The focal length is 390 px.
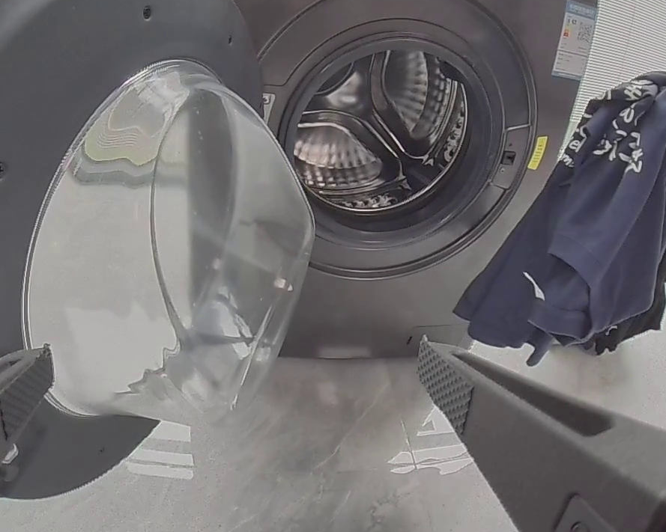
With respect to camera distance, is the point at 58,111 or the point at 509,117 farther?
the point at 509,117

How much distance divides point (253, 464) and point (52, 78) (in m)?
0.646

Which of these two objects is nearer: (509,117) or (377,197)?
(509,117)

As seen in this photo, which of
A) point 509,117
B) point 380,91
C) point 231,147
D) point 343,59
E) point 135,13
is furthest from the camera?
point 380,91

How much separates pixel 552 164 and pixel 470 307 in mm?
262

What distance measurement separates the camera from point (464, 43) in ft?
1.511

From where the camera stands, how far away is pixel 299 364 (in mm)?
804

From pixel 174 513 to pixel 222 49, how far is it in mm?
630

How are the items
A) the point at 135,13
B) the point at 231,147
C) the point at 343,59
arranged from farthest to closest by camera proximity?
the point at 343,59
the point at 231,147
the point at 135,13

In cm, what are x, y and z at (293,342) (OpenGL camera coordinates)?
(-7.2, -14.8, -76.6)

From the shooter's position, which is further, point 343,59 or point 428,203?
point 428,203

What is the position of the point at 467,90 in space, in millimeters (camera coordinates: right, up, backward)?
(202, 235, -519)

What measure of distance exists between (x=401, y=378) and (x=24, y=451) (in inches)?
28.38

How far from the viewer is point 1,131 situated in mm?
113

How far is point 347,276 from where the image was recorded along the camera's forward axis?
0.670 m

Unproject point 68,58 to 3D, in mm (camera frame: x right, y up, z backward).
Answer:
(-119, 91, -132)

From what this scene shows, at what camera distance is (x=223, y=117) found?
28.2 centimetres

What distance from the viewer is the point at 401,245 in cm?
65.1

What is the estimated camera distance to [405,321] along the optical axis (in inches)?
30.24

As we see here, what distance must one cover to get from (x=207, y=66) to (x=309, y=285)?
1.473 feet

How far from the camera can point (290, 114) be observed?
47.6 cm

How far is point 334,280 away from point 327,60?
359 millimetres

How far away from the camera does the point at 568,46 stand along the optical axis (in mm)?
479
